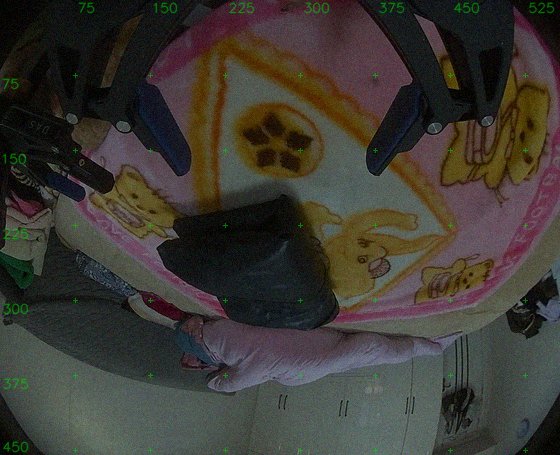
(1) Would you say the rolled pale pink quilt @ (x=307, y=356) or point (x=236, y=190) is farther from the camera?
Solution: The rolled pale pink quilt @ (x=307, y=356) is further.
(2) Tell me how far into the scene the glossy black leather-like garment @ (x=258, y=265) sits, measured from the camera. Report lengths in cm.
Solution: Looks like 25.3 cm.
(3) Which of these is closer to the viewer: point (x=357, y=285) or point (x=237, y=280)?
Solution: Pretty sure it's point (x=237, y=280).
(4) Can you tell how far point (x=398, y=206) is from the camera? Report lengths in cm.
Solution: Close to 25.9 cm.
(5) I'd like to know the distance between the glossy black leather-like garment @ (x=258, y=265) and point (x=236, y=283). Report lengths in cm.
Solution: Estimated: 5.3 cm.
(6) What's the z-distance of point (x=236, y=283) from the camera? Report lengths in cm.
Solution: 28.1 cm or so.
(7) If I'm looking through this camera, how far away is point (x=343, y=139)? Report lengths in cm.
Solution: I'd say 19.5 cm.
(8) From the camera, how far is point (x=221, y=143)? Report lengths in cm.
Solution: That's 21.5 cm.
